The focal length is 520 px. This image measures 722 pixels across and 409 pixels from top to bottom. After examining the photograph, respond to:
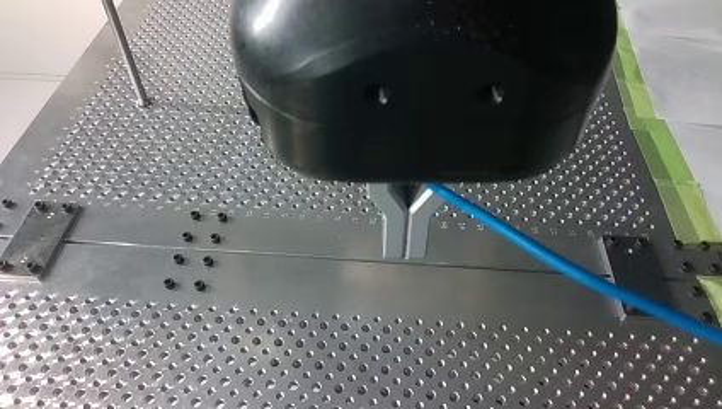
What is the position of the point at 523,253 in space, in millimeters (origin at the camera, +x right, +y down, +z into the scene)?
(167, 35, 553)

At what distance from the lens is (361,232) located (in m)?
0.566

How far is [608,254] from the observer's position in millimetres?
550

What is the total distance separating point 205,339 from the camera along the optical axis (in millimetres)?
479

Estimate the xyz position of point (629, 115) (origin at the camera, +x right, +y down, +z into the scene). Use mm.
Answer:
(358, -144, 709)

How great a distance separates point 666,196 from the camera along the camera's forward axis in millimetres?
611

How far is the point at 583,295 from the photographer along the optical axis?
0.520 meters

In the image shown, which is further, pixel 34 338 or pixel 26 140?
pixel 26 140

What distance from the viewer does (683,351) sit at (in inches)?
18.96

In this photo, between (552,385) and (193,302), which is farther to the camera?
(193,302)

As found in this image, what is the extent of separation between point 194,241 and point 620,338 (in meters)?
0.437

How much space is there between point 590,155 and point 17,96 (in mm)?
1880

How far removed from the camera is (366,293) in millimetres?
515

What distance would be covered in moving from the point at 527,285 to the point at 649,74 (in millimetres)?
461

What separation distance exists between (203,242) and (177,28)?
450 mm

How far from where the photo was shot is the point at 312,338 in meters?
0.482

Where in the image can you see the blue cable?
(552, 259)

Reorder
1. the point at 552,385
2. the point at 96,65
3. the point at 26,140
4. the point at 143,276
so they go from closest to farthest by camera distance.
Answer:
the point at 552,385 → the point at 143,276 → the point at 26,140 → the point at 96,65
